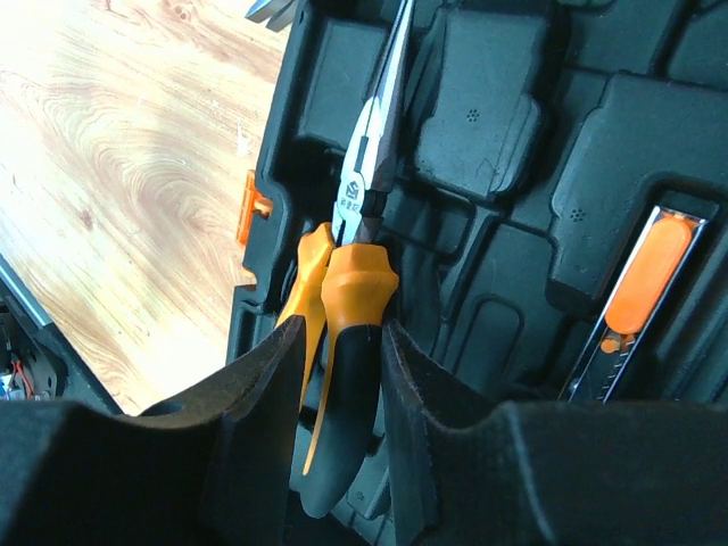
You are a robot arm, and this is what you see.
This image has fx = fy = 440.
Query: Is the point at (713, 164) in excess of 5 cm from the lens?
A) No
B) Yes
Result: B
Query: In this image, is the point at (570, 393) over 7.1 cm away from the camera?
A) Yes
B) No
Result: A
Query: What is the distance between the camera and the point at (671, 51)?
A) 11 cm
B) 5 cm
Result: A
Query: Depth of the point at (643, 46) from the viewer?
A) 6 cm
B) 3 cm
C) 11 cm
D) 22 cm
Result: C
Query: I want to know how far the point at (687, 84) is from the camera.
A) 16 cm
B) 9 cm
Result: B
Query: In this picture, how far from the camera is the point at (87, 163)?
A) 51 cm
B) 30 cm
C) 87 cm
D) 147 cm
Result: B
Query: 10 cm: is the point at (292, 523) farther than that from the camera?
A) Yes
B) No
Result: A
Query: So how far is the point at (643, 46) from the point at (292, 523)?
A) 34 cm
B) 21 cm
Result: B
